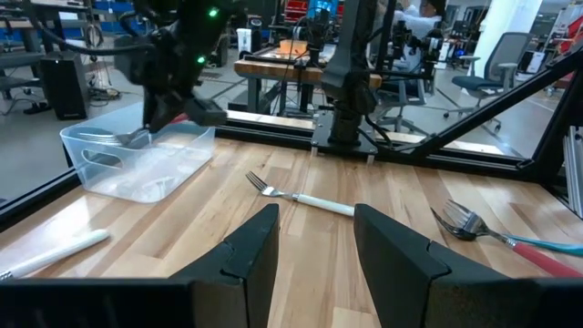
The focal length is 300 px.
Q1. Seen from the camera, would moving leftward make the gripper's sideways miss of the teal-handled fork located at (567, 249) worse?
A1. Yes.

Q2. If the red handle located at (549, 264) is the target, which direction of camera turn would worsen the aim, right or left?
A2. Left.

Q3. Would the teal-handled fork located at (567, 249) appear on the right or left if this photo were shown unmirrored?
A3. Right.

